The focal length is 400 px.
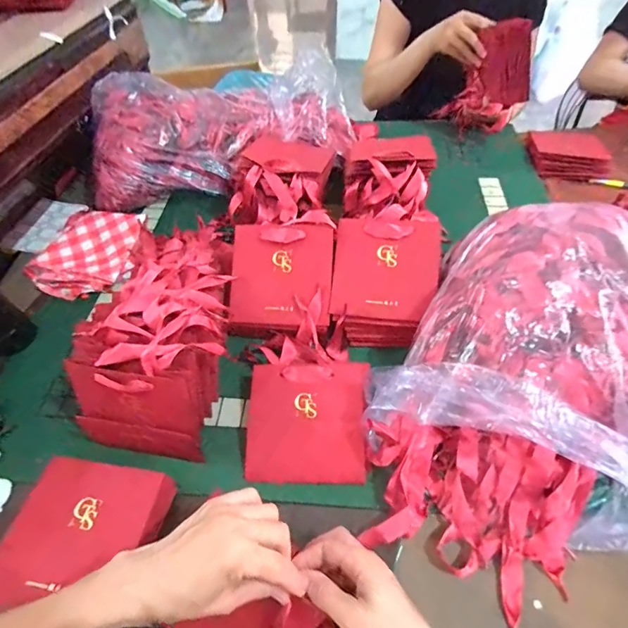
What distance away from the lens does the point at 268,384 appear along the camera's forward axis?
1.660 ft

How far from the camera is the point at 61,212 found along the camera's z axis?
76.8cm

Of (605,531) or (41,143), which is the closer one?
(605,531)

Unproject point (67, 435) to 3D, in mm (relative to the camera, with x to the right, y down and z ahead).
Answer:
(-319, 157, 521)

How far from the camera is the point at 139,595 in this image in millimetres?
285

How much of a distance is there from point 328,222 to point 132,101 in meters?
0.459

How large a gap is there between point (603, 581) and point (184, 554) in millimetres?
413

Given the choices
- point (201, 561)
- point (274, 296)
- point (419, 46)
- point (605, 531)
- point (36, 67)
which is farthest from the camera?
point (419, 46)

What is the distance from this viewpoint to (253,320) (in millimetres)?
555

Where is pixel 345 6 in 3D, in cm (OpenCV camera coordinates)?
(15.7, -154.2, 202.0)

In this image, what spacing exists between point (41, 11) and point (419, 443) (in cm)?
92.9

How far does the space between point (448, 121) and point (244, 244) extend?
2.071 ft

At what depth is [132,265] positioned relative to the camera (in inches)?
25.89

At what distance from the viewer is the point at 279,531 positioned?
1.065ft

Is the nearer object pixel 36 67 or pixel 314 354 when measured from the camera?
pixel 314 354

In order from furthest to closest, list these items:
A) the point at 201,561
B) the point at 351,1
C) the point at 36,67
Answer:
the point at 351,1 → the point at 36,67 → the point at 201,561

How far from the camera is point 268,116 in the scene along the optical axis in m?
0.733

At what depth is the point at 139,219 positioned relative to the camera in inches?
26.84

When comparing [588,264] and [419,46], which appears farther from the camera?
[419,46]

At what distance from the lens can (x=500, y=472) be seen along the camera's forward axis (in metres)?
0.416

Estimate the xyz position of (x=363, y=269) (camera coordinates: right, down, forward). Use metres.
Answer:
(0.067, -0.060, 0.548)

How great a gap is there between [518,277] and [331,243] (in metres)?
0.237

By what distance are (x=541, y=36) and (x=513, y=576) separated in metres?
2.439
